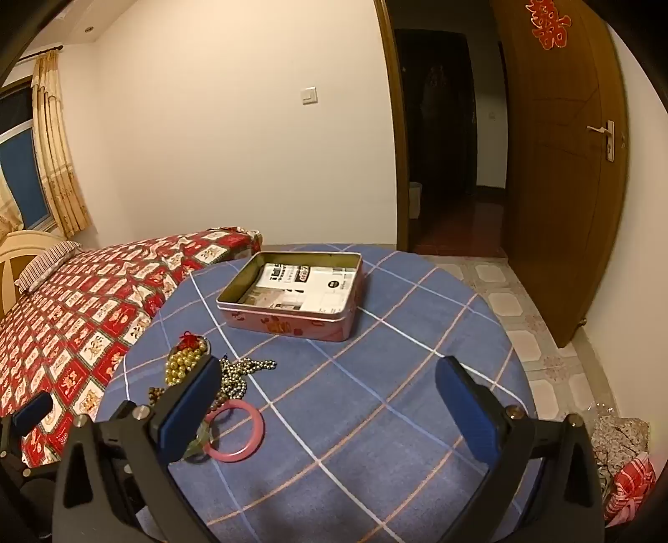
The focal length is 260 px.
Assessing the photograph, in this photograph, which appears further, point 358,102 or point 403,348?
point 358,102

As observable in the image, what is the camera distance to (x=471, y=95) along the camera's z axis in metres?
1.891

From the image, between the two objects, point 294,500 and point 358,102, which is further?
point 358,102

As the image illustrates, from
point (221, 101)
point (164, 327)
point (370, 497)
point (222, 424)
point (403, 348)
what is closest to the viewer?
point (370, 497)

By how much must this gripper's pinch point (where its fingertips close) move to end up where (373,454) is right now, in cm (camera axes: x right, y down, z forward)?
(4.2, 11.8, 6.6)

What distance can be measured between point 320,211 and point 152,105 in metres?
1.534

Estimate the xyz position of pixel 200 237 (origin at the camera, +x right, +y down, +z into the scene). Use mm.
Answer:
(-396, -151, 731)

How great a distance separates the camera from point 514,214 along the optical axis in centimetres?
127.4

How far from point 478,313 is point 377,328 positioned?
0.470 ft

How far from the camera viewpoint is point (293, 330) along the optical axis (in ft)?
1.094

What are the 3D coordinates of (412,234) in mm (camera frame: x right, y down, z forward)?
(656, -383, 1847)

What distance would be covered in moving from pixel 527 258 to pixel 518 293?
21.9 cm

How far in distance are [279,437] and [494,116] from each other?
3.356 metres

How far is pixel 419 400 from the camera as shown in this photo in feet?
0.763

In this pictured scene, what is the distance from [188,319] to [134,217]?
7.154ft

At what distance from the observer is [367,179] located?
1351mm

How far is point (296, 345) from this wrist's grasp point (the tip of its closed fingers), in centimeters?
20.7

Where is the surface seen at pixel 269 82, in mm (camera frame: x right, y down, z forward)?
(-321, -1141, 1083)

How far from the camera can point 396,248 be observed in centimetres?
157.6

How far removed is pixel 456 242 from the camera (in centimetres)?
168.6

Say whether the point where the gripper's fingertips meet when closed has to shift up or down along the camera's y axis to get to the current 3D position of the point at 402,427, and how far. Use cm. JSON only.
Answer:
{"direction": "down", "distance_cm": 10.1}

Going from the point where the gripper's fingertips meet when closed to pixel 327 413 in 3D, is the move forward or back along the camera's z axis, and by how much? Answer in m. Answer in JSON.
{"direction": "forward", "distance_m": 0.112}

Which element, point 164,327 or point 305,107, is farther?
point 305,107

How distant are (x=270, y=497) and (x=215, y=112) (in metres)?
1.764

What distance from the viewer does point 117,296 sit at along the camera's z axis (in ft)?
1.603

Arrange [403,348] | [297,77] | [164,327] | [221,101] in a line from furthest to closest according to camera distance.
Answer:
[221,101] > [297,77] > [164,327] > [403,348]

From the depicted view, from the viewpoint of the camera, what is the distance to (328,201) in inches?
58.05
